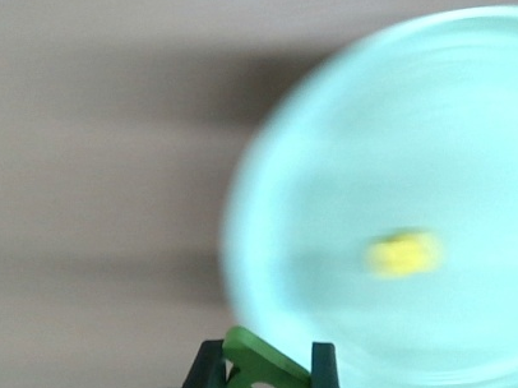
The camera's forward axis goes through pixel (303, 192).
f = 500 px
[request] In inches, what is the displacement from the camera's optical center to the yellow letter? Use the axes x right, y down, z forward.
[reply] (1.8, 1.1, 8.9)
